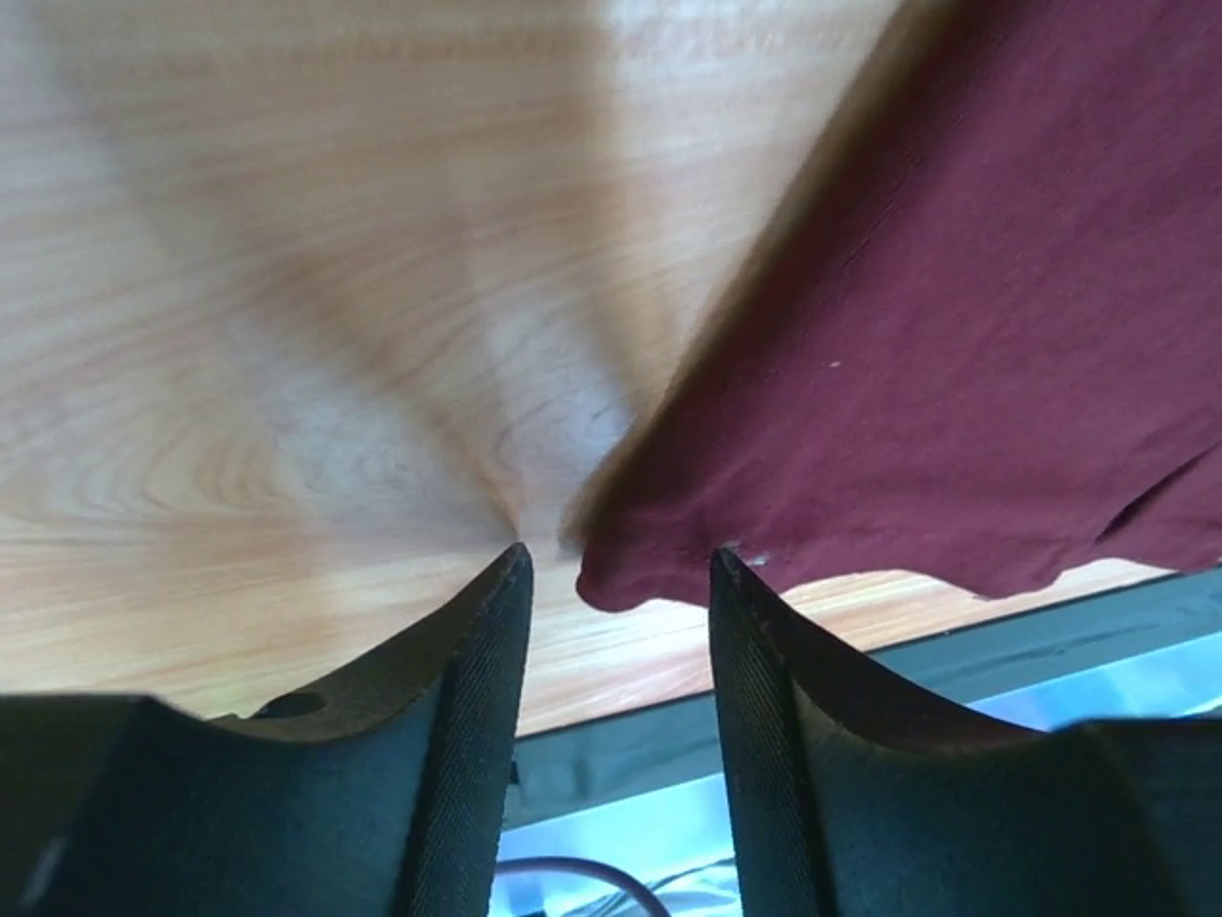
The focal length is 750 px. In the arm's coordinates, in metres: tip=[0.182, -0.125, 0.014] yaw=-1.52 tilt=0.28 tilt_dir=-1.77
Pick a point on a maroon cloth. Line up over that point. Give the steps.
Maroon cloth: at (961, 390)
Going straight down, the gripper lands at: (618, 566)
Gap right in the picture ≈ 0.068 m
Gap up in the picture ≈ 0.028 m
Picture right, in the arm's axes = (cos(yaw), sin(yaw)) = (cos(-1.52), sin(-1.52)) = (0.051, -0.999)
Picture up, in the arm's axes = (-sin(yaw), cos(yaw)) = (0.999, 0.051)
Move = gap right · picture right + gap up · picture up = 0.068 · (0.051, -0.999) + 0.028 · (0.999, 0.051) = (0.031, -0.067) m
New position = tip + move = (0.182, -0.125) + (0.031, -0.067) = (0.213, -0.192) m
Length of the move = √(0.031² + (-0.067)²) = 0.074 m
Lined up before moving (within 0.02 m)? 0.074 ≥ 0.02, so no
